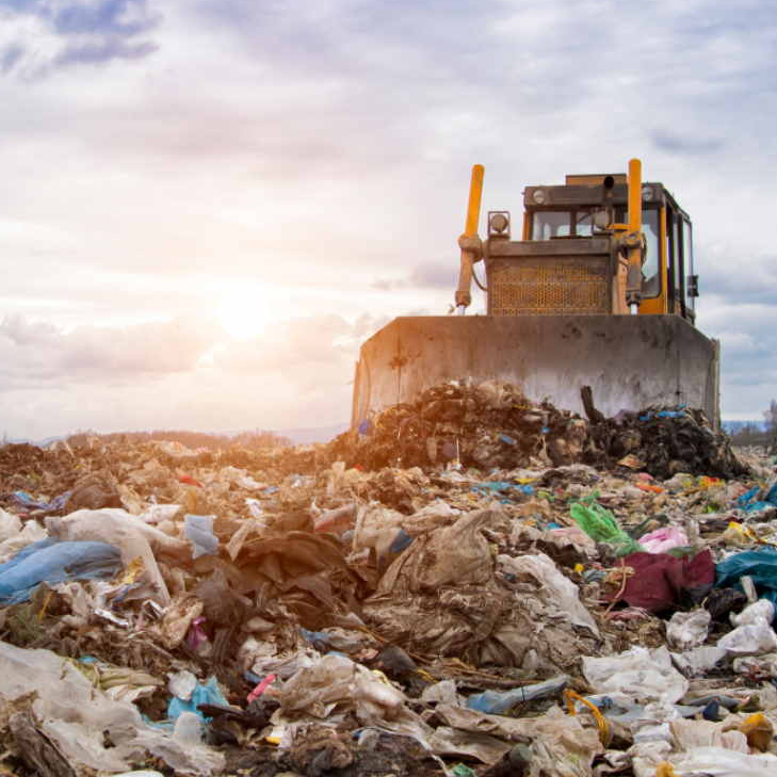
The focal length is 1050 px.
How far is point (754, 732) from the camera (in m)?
3.449
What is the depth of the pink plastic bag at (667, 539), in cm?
626.6
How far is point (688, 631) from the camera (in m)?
4.844
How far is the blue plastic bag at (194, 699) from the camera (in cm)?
373.0
